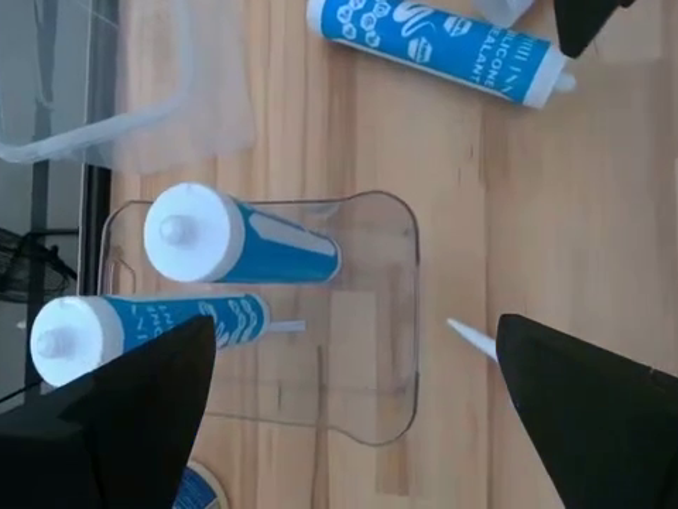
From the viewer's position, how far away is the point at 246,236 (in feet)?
0.734

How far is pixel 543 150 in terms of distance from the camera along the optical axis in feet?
1.266

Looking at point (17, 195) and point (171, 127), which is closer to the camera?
point (171, 127)

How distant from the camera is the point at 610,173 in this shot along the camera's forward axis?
372 mm

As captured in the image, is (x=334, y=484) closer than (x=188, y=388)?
No

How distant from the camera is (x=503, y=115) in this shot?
39.5 centimetres

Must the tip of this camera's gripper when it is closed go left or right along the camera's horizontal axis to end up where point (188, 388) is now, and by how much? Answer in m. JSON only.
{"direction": "left", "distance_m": 0.034}

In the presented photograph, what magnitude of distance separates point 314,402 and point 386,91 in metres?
0.293

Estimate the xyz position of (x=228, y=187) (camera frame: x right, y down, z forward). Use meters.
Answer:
(-0.112, -0.067, 0.456)

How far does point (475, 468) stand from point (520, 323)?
13.04 inches

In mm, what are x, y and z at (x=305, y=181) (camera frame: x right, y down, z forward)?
(-32, -69, 436)

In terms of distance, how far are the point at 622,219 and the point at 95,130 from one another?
0.406 metres

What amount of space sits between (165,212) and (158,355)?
150 mm

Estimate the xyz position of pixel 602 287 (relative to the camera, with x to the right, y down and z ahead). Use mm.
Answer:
(207, 26, 367)

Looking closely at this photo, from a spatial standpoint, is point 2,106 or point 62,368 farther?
point 2,106

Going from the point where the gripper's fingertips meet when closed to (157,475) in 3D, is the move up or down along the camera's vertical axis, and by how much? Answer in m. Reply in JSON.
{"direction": "down", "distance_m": 0.017}

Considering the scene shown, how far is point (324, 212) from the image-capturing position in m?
0.429

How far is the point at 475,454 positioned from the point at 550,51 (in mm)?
321

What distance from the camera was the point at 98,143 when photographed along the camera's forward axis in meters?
0.363

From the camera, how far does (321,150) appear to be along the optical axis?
1.425 feet

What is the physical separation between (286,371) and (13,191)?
1.721 metres

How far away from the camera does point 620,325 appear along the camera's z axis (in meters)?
0.362

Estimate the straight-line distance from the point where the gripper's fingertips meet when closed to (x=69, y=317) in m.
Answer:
0.185

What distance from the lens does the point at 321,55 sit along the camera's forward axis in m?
0.441

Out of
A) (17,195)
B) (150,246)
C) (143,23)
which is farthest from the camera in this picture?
(17,195)

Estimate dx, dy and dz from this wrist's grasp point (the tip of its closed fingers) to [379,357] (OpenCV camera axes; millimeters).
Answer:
(30, 71, 297)

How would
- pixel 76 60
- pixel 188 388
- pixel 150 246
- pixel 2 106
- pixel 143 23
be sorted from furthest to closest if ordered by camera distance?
pixel 143 23 → pixel 76 60 → pixel 2 106 → pixel 150 246 → pixel 188 388
